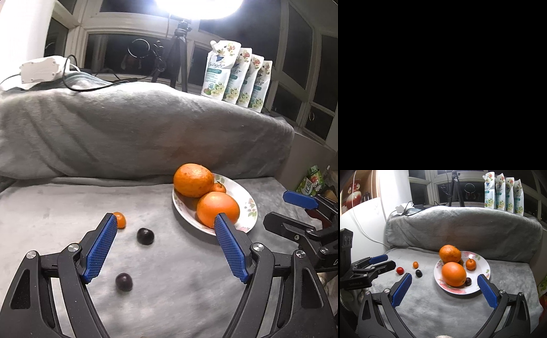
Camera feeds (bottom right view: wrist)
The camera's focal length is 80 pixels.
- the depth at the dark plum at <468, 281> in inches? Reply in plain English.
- The distance from the camera to the dark plum at <468, 281> comes out to 8.3 inches.
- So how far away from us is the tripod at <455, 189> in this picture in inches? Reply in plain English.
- The tripod at <455, 189> sits 11.7 inches from the camera.
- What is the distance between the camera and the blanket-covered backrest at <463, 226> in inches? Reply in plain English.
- The camera is separated from the blanket-covered backrest at <463, 226> by 10.1 inches.
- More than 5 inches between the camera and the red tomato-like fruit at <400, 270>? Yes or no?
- Yes.
